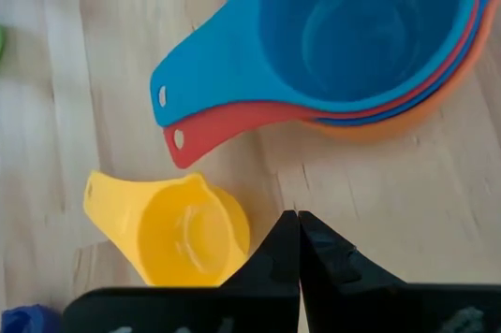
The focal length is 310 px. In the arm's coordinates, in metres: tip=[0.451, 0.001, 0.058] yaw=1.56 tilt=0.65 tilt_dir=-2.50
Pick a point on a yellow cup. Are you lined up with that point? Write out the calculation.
Yellow cup: pixel (184, 235)
Spot straight below the gripper: (336, 218)
Error right in the image ≈ -0.093 m
Error up in the image ≈ -0.011 m
Image right, in the arm's axes = (cos(yaw), sin(yaw)) = (cos(1.56), sin(1.56)) = (0.011, 1.000)
Image up, in the arm's axes = (-sin(yaw), cos(yaw)) = (-1.000, 0.011)
Move = error right × image right + error up × image up = -0.093 × (0.011, 1.000) + (-0.011) × (-1.000, 0.011) = (0.010, -0.093) m
Target = tip + move = (0.451, 0.001) + (0.010, -0.093) = (0.461, -0.092) m
Length of the move = √(0.010² + (-0.093)²) = 0.094 m
Lined up (within 0.02 m)? 0.094 ≥ 0.02, so no
